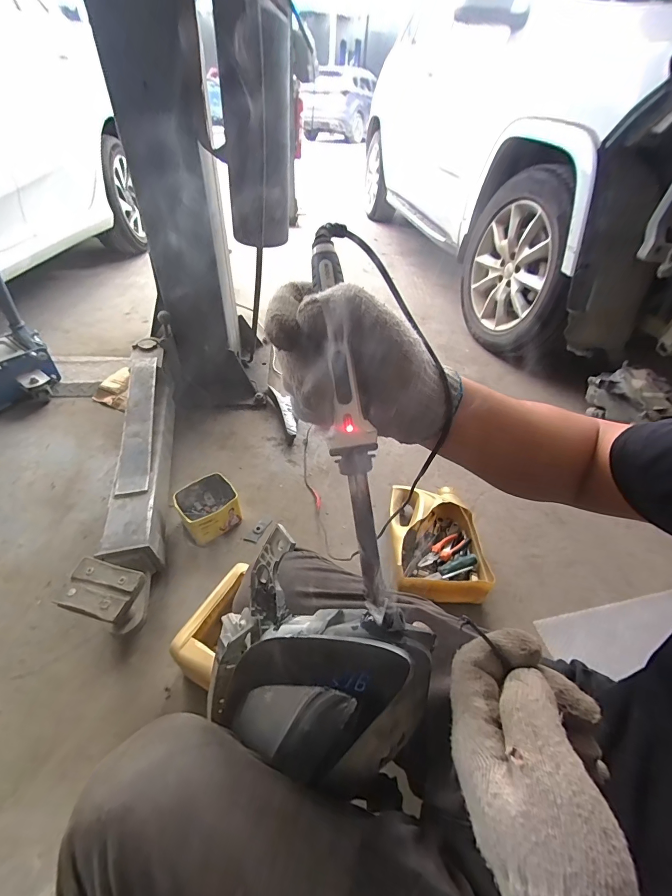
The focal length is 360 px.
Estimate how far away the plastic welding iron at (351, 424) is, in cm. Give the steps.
Opposite edges: (338, 225), (374, 621)
True span parallel to the image plane ≈ 23.1 cm
Apparent span = √((374 - 338)² + (621 - 225)²) = 398 px
Depth = focal length × true span / apparent span = 360 × 23.1 / 398 = 20.9 cm
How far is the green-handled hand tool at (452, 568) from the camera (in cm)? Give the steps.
Opposite edges: (431, 577), (474, 555)
True span parallel to the image plane ≈ 11.3 cm
Apparent span = √((474 - 431)² + (577 - 555)²) = 48 px
Depth = focal length × true span / apparent span = 360 × 11.3 / 48 = 84.8 cm
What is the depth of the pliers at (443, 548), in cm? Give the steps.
Opposite edges: (417, 565), (467, 537)
True span parallel to the image plane ≈ 13.7 cm
Apparent span = √((467 - 417)² + (565 - 537)²) = 57 px
Depth = focal length × true span / apparent span = 360 × 13.7 / 57 = 86.5 cm
